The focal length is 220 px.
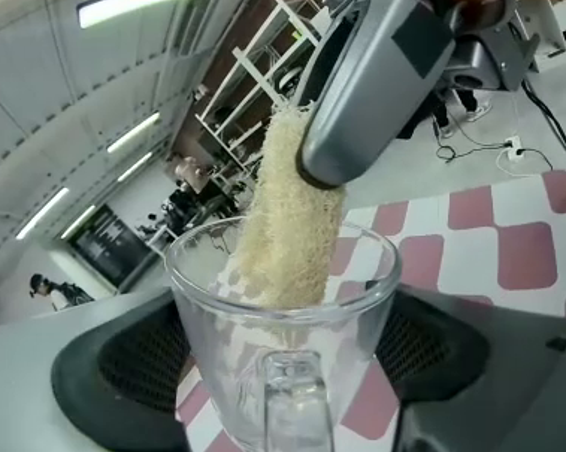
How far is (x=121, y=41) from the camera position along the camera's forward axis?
5.620ft

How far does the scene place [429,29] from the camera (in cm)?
5.1

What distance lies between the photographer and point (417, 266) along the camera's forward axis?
0.287 meters

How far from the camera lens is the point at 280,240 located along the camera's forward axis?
0.287 feet

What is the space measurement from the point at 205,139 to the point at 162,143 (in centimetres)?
145.6

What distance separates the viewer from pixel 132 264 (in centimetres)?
552.7

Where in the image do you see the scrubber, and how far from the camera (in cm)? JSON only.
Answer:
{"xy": [285, 220], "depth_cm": 8.6}

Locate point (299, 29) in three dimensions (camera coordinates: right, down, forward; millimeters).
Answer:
(172, -1987, 1733)

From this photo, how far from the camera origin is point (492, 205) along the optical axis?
0.245 m

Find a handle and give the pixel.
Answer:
[278,360]

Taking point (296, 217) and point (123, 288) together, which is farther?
point (123, 288)

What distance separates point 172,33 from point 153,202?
14.037 feet

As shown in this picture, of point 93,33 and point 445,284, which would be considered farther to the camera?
point 93,33

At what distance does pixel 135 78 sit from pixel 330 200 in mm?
3890

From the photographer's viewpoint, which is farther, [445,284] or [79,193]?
[79,193]

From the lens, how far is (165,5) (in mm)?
1654

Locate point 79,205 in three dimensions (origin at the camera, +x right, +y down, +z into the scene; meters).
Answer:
(-5.339, -0.294, 4.769)

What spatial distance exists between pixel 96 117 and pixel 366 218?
414.4cm

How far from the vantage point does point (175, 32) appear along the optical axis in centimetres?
224.6
